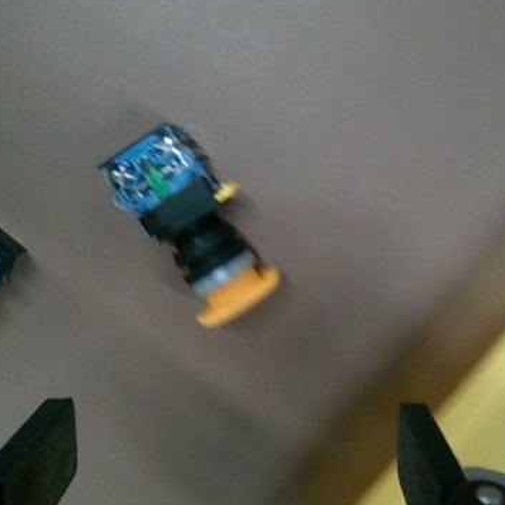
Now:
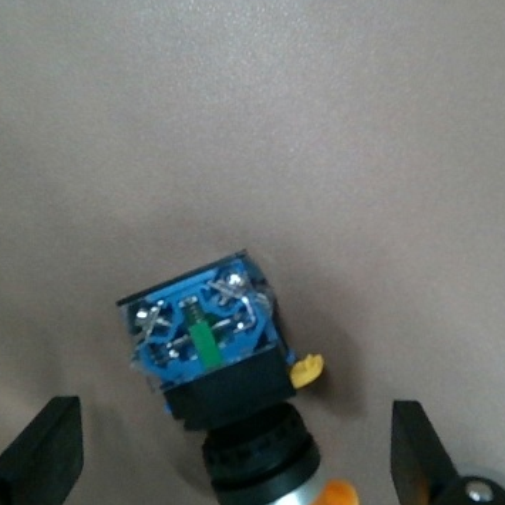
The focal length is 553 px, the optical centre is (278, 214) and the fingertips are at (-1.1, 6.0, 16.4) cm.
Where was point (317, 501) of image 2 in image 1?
[248, 273]
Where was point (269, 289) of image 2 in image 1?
[198, 147]
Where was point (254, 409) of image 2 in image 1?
[194, 219]
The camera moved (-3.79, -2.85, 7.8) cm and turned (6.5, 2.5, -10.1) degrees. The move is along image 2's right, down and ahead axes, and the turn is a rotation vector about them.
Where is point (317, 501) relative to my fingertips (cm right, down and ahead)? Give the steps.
Same point in image 1: (248, 273)
Lens distortion: small
Corrected for the turn = (248, 273) rotated by (-6.5, -2.5, 10.1) degrees = (207, 329)
Shift in y = 329 - 501 = -172 px
Pixels from centre = 329 - 214 = 115 px
Depth = (focal length · move down - pixels from centre · move ahead) / shift = (553 · (-2.85) - 115 · 7.8) / (-172) = (-1576.05 - 897) / (-172) = -2473.05 / (-172) = 14.4 cm
Right of the camera = (x - centre x) · depth / focal length = (317 - 278) · 14.4 / 553 = 1.0 cm
Down from the camera = (y - centre y) · depth / focal length = (501 - 214) · 14.4 / 553 = 7.5 cm
From the fingertips = (right, down, depth) - fingertips = (1.0, 7.5, 14.4) - (-1.1, 6.0, 16.4) = (2.1, 1.5, -2.0) cm
Between the fingers? maybe
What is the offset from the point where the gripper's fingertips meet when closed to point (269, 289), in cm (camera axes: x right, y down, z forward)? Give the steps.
Same point in image 1: (198, 147)
Lens distortion: small
Corrected for the turn = (198, 147) rotated by (-6.5, -2.5, 10.1) degrees = (182, 194)
Shift in y = 194 - 289 = -95 px
Pixels from centre = 194 - 214 = -20 px
Depth = (focal length · move down - pixels from centre · move ahead) / shift = (553 · (-2.85) - (-20) · 7.8) / (-95) = (-1576.05 - (-156)) / (-95) = -1420.05 / (-95) = 14.9 cm
Right of the camera = (x - centre x) · depth / focal length = (269 - 278) · 14.9 / 553 = -0.2 cm
Down from the camera = (y - centre y) · depth / focal length = (289 - 214) · 14.9 / 553 = 2.0 cm
From the fingertips = (right, down, depth) - fingertips = (-0.2, 2.0, 14.9) - (-1.1, 6.0, 16.4) = (0.9, -4.0, -1.5) cm
Between the fingers? no
